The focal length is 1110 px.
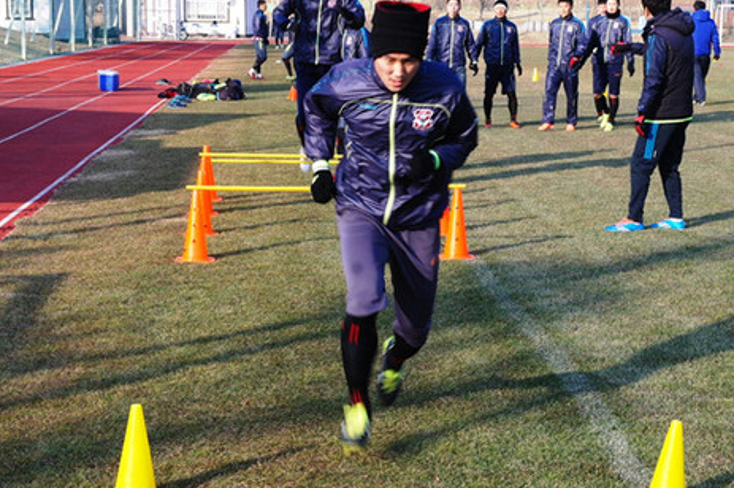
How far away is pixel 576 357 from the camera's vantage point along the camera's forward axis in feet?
21.6

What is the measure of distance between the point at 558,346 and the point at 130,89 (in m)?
25.0

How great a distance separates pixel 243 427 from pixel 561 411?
160 cm

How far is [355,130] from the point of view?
5.20 m

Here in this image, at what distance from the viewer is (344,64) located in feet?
17.4

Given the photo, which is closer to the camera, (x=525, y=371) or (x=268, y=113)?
(x=525, y=371)

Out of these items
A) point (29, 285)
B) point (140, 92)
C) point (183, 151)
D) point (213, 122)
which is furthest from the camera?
point (140, 92)

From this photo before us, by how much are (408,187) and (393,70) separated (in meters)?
0.55

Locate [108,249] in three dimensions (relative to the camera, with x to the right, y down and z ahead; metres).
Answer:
(-2.24, 0.05, 9.70)

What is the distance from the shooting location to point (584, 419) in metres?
5.50

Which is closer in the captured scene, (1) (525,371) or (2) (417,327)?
(2) (417,327)

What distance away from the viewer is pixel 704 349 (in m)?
6.75

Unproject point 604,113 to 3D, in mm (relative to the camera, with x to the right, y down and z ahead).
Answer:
(4244, -2334, 19760)

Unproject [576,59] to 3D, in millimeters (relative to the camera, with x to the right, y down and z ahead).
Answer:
(3470, -3063, 18349)

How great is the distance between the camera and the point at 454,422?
5464mm

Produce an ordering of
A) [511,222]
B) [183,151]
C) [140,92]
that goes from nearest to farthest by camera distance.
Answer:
[511,222] → [183,151] → [140,92]

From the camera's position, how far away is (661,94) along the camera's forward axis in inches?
416

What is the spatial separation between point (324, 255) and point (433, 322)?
231 centimetres

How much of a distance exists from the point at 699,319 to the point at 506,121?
14.4 meters

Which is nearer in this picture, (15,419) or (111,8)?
(15,419)

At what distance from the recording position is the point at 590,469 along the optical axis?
4.87 meters

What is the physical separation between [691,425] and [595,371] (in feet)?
3.07

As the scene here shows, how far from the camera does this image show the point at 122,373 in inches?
247
